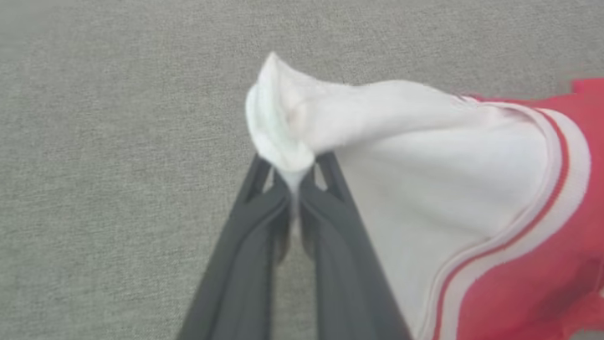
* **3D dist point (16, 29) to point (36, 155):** 12.7 cm
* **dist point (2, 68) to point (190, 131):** 15.0 cm
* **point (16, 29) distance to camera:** 29.5 cm
